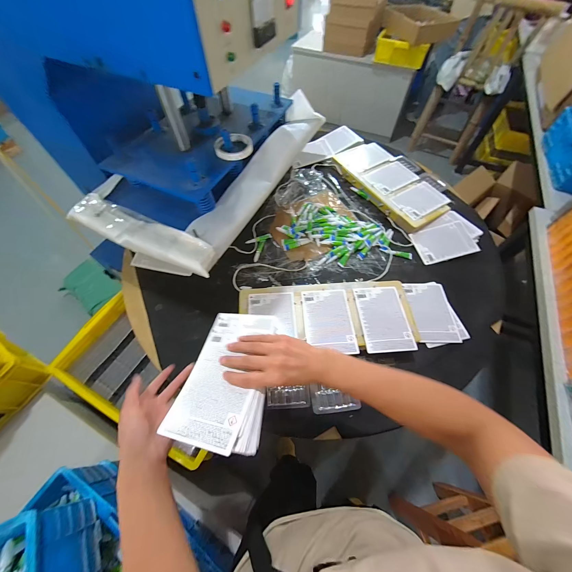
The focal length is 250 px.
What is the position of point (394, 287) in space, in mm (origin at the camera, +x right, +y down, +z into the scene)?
(286, 3, 645)

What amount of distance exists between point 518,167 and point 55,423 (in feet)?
7.538

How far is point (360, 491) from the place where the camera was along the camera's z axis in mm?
1097

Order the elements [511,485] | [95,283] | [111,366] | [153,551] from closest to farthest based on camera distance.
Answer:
[511,485] < [153,551] < [111,366] < [95,283]

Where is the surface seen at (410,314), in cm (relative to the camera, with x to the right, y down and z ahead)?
(30.7, 7.0, 60.5)

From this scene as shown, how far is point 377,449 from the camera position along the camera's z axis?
3.787ft

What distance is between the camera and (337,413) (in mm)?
531

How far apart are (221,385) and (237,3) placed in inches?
22.62

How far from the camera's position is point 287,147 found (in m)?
0.719

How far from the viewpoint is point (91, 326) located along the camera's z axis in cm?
82.4

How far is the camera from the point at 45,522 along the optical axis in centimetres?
32.9

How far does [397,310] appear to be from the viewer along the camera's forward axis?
60.7 centimetres

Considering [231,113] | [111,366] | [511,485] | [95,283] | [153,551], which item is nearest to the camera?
[511,485]

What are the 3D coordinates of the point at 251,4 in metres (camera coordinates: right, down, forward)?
(-0.057, -0.457, 0.401)

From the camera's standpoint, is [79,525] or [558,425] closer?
[79,525]

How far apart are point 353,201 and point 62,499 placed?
103.7 cm

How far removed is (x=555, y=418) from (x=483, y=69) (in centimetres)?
230.3

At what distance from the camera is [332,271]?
2.365ft

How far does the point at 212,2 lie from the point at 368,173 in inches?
26.52

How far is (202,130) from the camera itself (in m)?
0.644

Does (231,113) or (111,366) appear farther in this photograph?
(111,366)

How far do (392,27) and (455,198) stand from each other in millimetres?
1968
